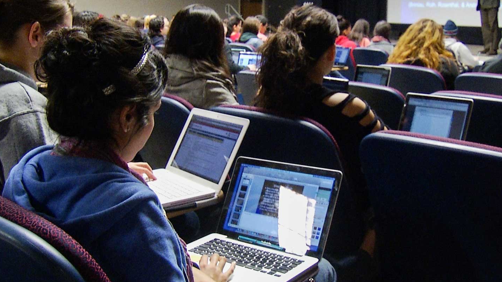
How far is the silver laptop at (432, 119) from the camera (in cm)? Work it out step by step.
Opposite edges: (403, 109), (469, 119)
Actual span ≈ 25.3 cm
Apparent span = sqrt((469 - 403)^2 + (119 - 109)^2) = 67 px
Focal length ≈ 570 px
Depth = focal length * actual span / apparent span = 570 * 25.3 / 67 = 215.2 cm
